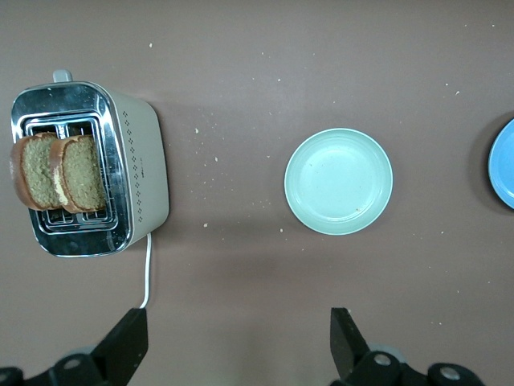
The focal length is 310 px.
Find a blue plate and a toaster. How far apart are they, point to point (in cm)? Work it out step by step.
Blue plate: at (338, 181), depth ≈ 58.7 cm
Toaster: at (67, 108), depth ≈ 41.8 cm
Difference across the image ≈ 42.0 cm
Depth difference = 58.7 - 41.8 = 16.9 cm
Distance = sqrt(difference across the image^2 + depth difference^2) = sqrt(42.0^2 + 16.9^2) = 45.3 cm
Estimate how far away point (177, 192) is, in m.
0.613
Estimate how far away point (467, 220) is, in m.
0.591
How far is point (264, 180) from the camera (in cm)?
60.1
